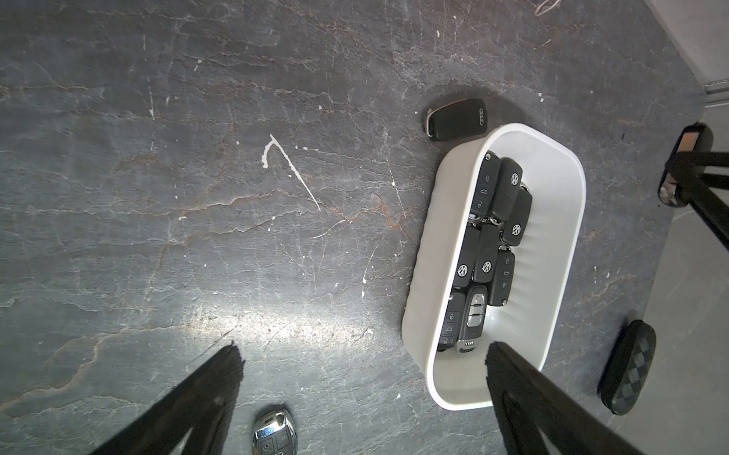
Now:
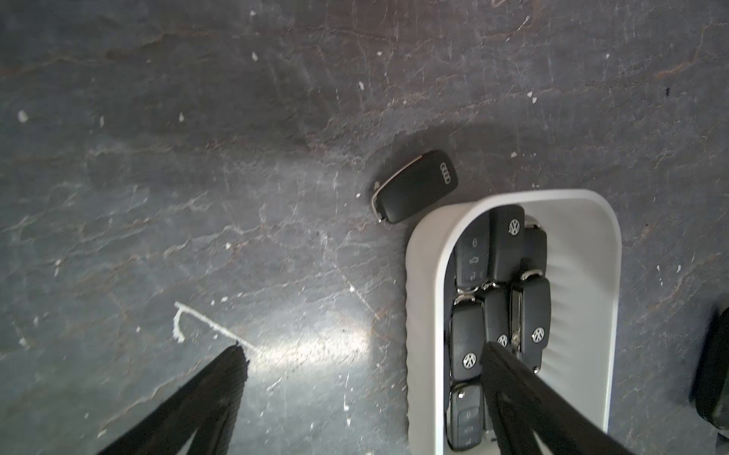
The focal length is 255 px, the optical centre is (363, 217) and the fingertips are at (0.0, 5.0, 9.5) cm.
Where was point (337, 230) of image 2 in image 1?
[395, 132]
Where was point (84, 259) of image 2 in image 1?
[218, 68]
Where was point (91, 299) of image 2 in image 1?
[213, 101]
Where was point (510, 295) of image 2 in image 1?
[500, 233]
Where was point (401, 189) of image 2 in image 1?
[449, 114]
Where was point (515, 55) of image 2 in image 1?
[536, 62]
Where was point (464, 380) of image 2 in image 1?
[455, 286]
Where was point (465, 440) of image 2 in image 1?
[444, 338]
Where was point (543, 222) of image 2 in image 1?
[531, 189]
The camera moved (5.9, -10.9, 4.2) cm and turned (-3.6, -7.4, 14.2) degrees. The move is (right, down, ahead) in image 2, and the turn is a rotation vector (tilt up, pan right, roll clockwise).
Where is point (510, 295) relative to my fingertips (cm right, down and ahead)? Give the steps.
Same point in image 1: (500, 233)
Lens distortion: small
With the camera's turn undone = (500, 233) rotated by (3.6, 7.4, -14.2) degrees = (544, 176)
Shift in y = 176 - 295 = -119 px
Pixels from centre = 176 - 217 = -41 px
Depth = (focal length × move down - pixels from centre × move ahead) / shift = (255 × (-10.9) - (-41) × 4.2) / (-119) = (-2779.5 - (-172.2)) / (-119) = -2607.3 / (-119) = 21.9 cm
Right of the camera ≈ 12.6 cm
Down from the camera ≈ 6.3 cm
From the fingertips = (right, down, depth) - fingertips = (12.6, 6.3, 21.9) - (0.0, 5.0, 9.5) = (12.6, 1.3, 12.4) cm
Would the fingertips close on that exact spot? no
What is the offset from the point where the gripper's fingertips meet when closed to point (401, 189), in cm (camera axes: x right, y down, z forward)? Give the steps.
Same point in image 1: (449, 114)
Lens distortion: small
With the camera's turn undone = (449, 114) rotated by (3.6, 7.4, -14.2) degrees = (458, 66)
Shift in y = 66 - 189 = -123 px
Pixels from centre = 66 - 217 = -151 px
Depth = (focal length × move down - pixels from centre × move ahead) / shift = (255 × (-10.9) - (-151) × 4.2) / (-123) = (-2779.5 - (-634.2)) / (-123) = -2145.3 / (-123) = 17.4 cm
Right of the camera = (x - centre x) × depth / focal length = (401 - 363) × 17.4 / 255 = 2.6 cm
Down from the camera = (y - centre y) × depth / focal length = (189 - 217) × 17.4 / 255 = -1.9 cm
From the fingertips = (right, down, depth) - fingertips = (2.6, -1.9, 17.4) - (0.0, 5.0, 9.5) = (2.6, -6.9, 7.9) cm
Would the fingertips close on that exact spot? no
